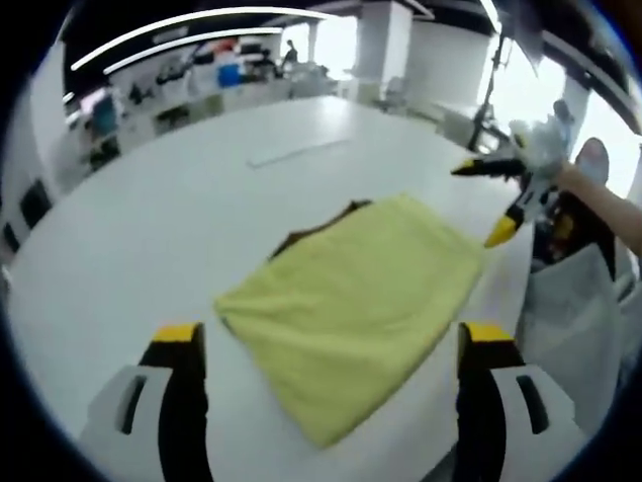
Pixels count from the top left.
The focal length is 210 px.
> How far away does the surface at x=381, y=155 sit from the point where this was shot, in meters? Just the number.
0.511
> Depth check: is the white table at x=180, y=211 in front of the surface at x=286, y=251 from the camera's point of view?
no
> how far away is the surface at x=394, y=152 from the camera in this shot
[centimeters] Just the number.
53.2
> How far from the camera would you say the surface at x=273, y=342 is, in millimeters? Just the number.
201
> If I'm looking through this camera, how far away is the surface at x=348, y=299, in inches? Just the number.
9.4
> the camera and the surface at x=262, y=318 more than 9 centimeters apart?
yes
